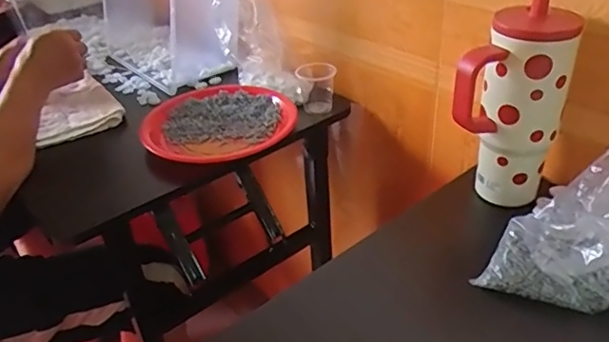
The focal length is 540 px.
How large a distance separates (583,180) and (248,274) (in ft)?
1.903

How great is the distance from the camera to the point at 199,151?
815 millimetres

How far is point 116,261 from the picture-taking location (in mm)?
950

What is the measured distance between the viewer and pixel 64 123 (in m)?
0.895

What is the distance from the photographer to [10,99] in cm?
82.4

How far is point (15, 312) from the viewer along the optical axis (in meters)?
0.896

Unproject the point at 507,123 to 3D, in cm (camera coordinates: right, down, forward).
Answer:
(21.7, -5.0, 57.4)

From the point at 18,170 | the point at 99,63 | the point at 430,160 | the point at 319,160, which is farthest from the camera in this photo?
the point at 99,63

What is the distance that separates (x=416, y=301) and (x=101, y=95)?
714mm

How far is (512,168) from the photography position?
0.611 metres

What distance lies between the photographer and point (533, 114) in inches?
22.10

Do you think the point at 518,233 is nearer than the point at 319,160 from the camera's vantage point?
Yes

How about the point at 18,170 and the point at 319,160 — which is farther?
the point at 319,160

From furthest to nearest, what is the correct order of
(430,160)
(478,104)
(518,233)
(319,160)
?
(319,160) > (430,160) > (478,104) > (518,233)

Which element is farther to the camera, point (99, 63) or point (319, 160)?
point (99, 63)

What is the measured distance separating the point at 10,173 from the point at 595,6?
2.476 ft

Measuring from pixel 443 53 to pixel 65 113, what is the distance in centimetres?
63.6

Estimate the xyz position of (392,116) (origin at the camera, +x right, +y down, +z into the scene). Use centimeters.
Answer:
(14.1, -8.8, 86.2)

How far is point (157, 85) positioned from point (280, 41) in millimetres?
250

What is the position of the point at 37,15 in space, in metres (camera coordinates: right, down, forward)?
(-0.721, -0.420, 1.453)

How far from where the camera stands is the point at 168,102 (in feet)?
2.984

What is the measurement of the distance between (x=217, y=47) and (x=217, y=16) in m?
0.106

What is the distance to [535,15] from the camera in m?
0.549
